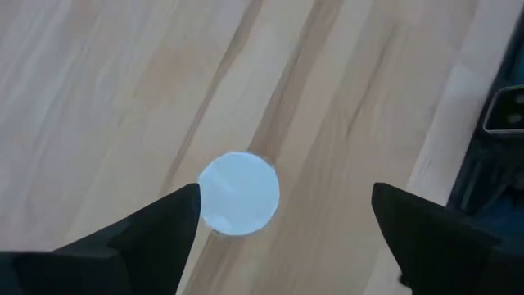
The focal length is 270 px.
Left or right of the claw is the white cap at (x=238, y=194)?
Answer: left
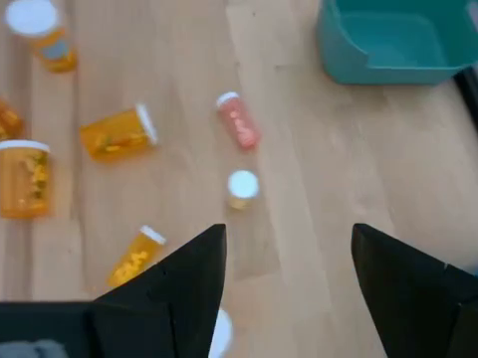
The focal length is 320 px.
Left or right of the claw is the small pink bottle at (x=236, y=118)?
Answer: left
